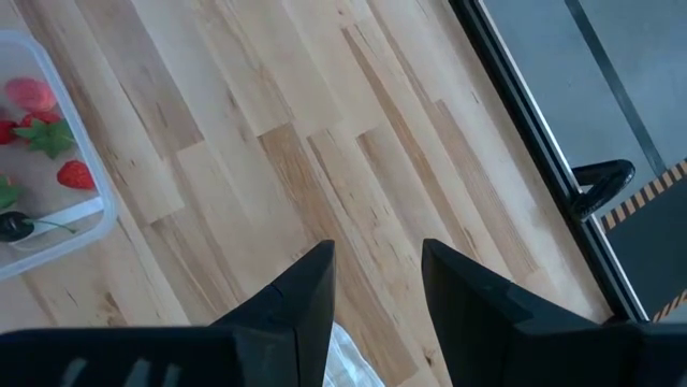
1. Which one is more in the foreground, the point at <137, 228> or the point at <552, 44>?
The point at <137, 228>
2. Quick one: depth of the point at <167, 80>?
33.5 cm
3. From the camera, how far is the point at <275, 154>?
35.1 cm
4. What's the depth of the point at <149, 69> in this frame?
33.2 cm
